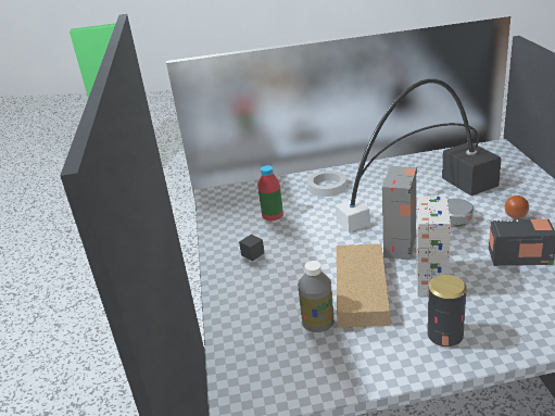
Distance, the bottle at pixel column 315, row 299 to the can at pixel column 461, row 212? Answer in metres.
Answer:
approx. 0.49 m
Looking at this photo, is the ball at pixel column 516, row 206 or the bottle at pixel column 315, row 299 farther from where the picture was taken?
Answer:
the ball
What is the distance between the point at column 330, row 309 and the point at column 540, row 367, measured point to point? Answer in metres.
Answer:
approx. 0.39 m
Please report the distance between the lens and the can at pixel column 461, row 212. Answer in metres.
Answer:
approx. 1.41 m
